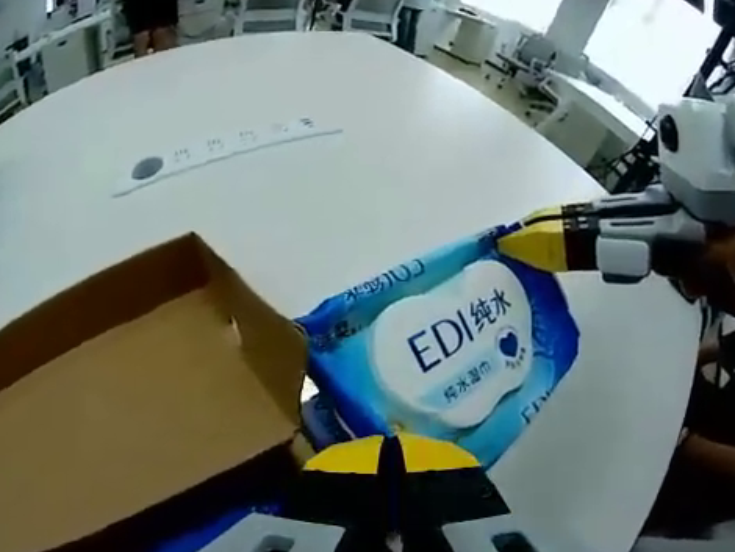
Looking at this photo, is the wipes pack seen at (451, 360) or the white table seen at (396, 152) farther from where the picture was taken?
The white table.
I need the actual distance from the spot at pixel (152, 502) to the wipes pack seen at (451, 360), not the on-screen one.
14.3 centimetres.
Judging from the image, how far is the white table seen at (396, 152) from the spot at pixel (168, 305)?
31.6 centimetres.
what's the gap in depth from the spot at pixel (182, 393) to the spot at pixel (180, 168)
18.4 centimetres.
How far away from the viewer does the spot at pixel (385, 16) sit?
218.6 centimetres.
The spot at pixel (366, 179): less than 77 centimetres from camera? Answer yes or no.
Yes.
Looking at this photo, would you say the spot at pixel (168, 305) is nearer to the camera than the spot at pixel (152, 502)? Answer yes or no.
No.
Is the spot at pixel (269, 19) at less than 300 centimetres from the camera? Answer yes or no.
Yes.
